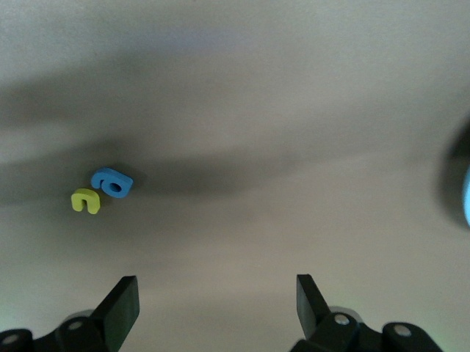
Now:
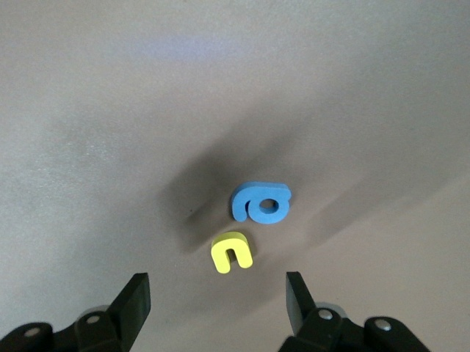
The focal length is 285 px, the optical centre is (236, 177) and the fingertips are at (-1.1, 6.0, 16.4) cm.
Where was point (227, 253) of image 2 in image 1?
[82, 201]
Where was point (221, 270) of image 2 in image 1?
[75, 208]
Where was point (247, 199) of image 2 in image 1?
[102, 178]
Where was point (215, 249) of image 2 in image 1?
[74, 196]
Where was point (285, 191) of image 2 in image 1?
[129, 183]
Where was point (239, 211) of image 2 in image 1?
[95, 182]
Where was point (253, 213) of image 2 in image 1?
[104, 187]
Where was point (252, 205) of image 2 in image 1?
[104, 183]
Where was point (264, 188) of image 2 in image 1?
[116, 177]
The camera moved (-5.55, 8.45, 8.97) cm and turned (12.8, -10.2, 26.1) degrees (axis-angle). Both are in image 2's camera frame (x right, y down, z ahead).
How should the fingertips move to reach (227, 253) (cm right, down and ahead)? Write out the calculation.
Match in image 1: (82, 201)
Lens distortion: small
Without the rotation = (82, 201) rotated by (-12.8, 10.2, -26.1) degrees = (173, 317)
Shift in y = 317 - 253 = 64 px
Pixels from centre = 317 - 177 = 140 px
Depth = (focal length · move down - pixels from centre · move ahead) / shift = (285 · 8.45 - 140 · 8.97) / 64 = (2408.25 - 1255.8) / 64 = 1152.45 / 64 = 18.0 cm
Right of the camera = (x - centre x) · depth / focal length = (227 - 236) · 18.0 / 285 = -0.6 cm
Down from the camera = (y - centre y) · depth / focal length = (253 - 177) · 18.0 / 285 = 4.8 cm
From the fingertips = (right, down, depth) - fingertips = (-0.6, 4.8, 18.0) - (-1.1, 6.0, 16.4) = (0.5, -1.2, 1.6) cm
Between the fingers? no
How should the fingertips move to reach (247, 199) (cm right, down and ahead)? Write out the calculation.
Match in image 1: (102, 178)
Lens distortion: small
Without the rotation = (102, 178) rotated by (-12.8, 10.2, -26.1) degrees = (181, 286)
Shift in y = 286 - 199 = 87 px
Pixels from centre = 286 - 177 = 109 px
Depth = (focal length · move down - pixels from centre · move ahead) / shift = (285 · 8.45 - 109 · 8.97) / 87 = (2408.25 - 977.73) / 87 = 1430.52 / 87 = 16.4 cm
Right of the camera = (x - centre x) · depth / focal length = (247 - 236) · 16.4 / 285 = 0.6 cm
Down from the camera = (y - centre y) · depth / focal length = (199 - 177) · 16.4 / 285 = 1.3 cm
From the fingertips = (right, down, depth) - fingertips = (0.6, 1.3, 16.4) - (-1.1, 6.0, 16.4) = (1.7, -4.7, 0.0) cm
Between the fingers? no
